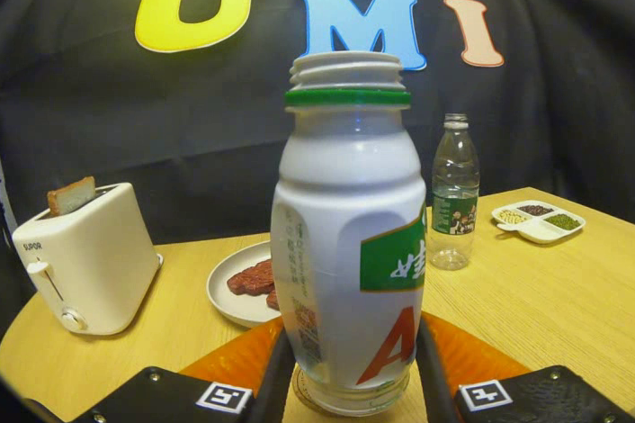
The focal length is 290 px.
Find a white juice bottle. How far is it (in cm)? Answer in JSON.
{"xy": [349, 224], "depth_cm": 8.2}
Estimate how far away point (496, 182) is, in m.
0.859
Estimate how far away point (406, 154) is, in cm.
8.9
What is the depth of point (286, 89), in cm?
55.9
